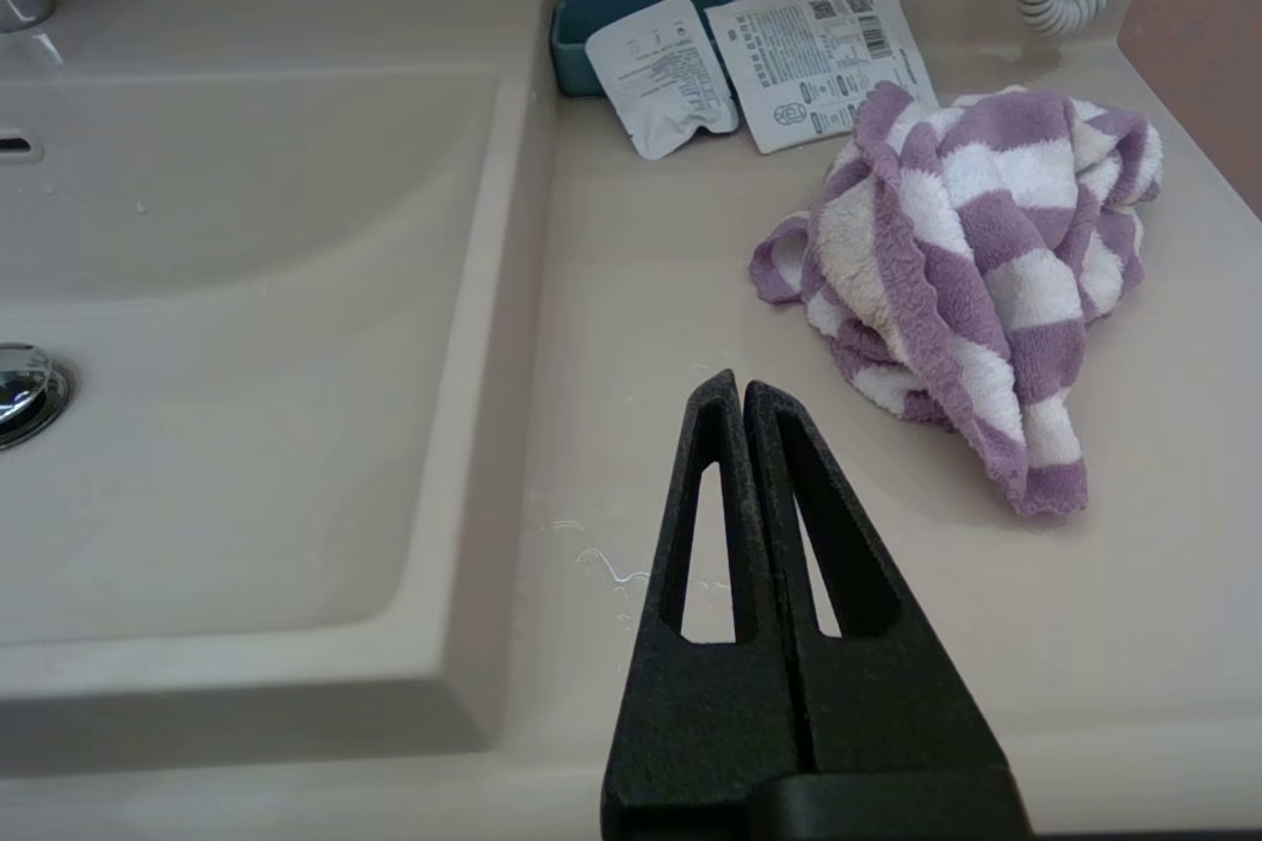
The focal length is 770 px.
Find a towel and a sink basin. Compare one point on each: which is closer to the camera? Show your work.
Towel: at (965, 285), depth ≈ 27.3 cm
Sink basin: at (223, 393), depth ≈ 39.7 cm
Depths: 27.3 < 39.7
Closer: towel
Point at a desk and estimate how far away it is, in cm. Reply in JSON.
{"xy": [1180, 620], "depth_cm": 26.4}
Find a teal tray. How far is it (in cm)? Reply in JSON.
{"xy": [577, 55], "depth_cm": 43.3}
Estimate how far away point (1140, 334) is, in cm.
34.9
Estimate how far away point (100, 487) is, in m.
0.37
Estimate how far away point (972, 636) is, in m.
0.26
